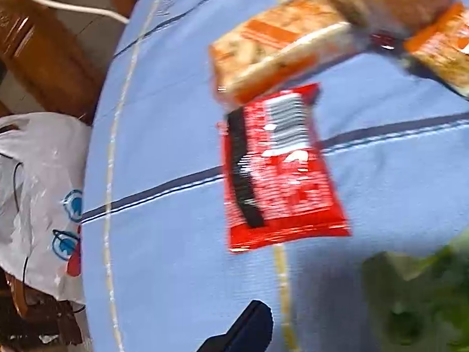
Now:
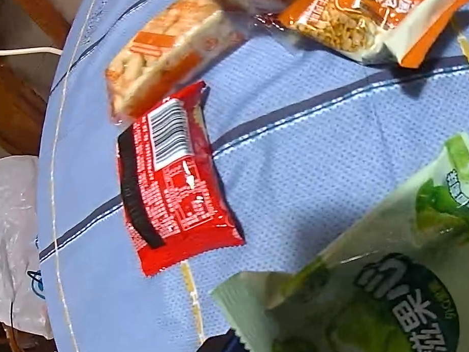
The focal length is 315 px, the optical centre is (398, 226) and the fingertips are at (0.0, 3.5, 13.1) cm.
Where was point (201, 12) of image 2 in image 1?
[324, 18]
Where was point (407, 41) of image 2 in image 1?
out of view
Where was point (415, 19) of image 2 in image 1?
out of view
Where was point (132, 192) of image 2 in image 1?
[241, 171]
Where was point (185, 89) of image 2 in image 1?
[298, 86]
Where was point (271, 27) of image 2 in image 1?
[384, 47]
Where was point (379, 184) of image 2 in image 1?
out of view
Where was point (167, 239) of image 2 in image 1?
[271, 221]
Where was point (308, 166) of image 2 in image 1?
[415, 176]
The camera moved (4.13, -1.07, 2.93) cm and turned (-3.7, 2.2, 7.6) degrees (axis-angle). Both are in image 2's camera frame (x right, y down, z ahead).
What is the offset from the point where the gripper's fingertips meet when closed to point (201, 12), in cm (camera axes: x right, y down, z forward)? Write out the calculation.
In image 1: (324, 18)
Lens distortion: too large to triangulate
Depth by eye ≈ 11.5 cm
Right of the camera ≈ -10.6 cm
Down from the camera ≈ -11.5 cm
Offset = (right, down, depth) - fingertips = (-10.6, -11.5, 11.5) - (0.0, 3.5, 13.1) = (-10.6, -15.0, -1.6) cm
If I closed now, would that point be between the fingertips? no
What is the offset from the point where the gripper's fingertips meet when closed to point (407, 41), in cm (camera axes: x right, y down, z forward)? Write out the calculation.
In image 1: out of view, so can't triangulate
Depth by eye ≈ 12.3 cm
Right of the camera ≈ 0.4 cm
Down from the camera ≈ -8.2 cm
Offset = (right, down, depth) - fingertips = (0.4, -8.2, 12.3) - (0.0, 3.5, 13.1) = (0.4, -11.7, -0.8) cm
If I closed now, would that point be between the fingertips? no
